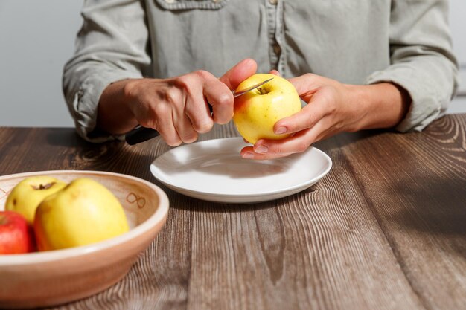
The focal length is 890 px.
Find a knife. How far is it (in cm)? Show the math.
Location: (152, 132)
Opposite edges: (126, 140), (272, 79)
Span in the image = √((272 - 126)² + (140 - 79)²) = 158 px
True span ≈ 18.8 cm
Distance = focal length · true span / span in the image = 890 · 18.8 / 158 = 105.9 cm
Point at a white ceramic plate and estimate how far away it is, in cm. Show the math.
Location: (237, 172)
Opposite edges: (150, 170), (326, 173)
Span in the image = √((326 - 150)² + (173 - 170)²) = 176 px
True span ≈ 19.8 cm
Distance = focal length · true span / span in the image = 890 · 19.8 / 176 = 100.1 cm
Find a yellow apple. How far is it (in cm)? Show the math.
Location: (79, 216)
Opposite edges: (34, 228), (120, 204)
Span in the image = √((120 - 34)² + (228 - 204)²) = 89 px
True span ≈ 7.7 cm
Distance = focal length · true span / span in the image = 890 · 7.7 / 89 = 77.0 cm
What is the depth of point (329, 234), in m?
0.868
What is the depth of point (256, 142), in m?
0.998
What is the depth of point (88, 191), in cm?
77.1
